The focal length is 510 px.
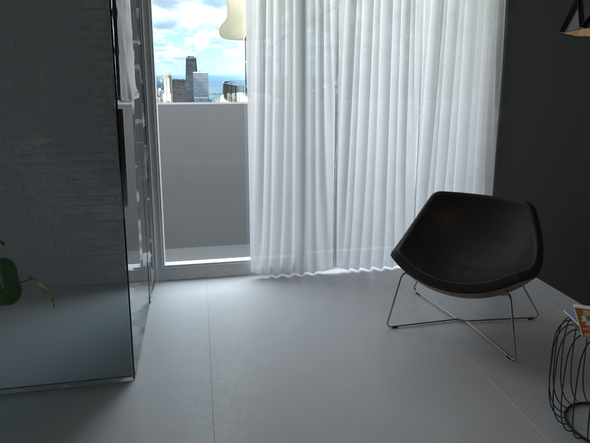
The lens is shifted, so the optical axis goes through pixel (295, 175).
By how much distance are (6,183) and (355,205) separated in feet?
7.48

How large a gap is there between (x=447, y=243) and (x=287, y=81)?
147 centimetres

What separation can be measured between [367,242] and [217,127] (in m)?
1.37

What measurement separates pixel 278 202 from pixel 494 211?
4.59 feet

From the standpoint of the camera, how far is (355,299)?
329cm

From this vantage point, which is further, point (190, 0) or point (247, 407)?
point (190, 0)

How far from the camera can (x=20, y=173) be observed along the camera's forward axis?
2.15 meters

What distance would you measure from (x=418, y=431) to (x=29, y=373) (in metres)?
1.73

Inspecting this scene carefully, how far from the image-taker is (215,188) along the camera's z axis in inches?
141

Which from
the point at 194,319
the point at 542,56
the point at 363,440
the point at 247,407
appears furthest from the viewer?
the point at 542,56

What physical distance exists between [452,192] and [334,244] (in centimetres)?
94

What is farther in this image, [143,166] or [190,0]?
[190,0]

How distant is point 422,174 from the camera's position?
3.73m

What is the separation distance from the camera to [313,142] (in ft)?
11.5

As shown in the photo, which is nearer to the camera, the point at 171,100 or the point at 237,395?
the point at 237,395

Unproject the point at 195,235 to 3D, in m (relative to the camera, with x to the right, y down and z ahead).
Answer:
(-0.71, 0.42, 3.62)

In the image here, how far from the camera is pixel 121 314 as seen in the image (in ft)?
7.68

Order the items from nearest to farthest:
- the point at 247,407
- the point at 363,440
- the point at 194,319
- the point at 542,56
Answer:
the point at 363,440 → the point at 247,407 → the point at 194,319 → the point at 542,56

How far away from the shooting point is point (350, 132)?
359 centimetres

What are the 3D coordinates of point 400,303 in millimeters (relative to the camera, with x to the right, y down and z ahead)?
(669, 807, 3223)

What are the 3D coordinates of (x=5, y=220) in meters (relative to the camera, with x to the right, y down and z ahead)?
(-1.23, 0.19, 2.17)

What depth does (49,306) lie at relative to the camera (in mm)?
2274

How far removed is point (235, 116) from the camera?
3.51 metres
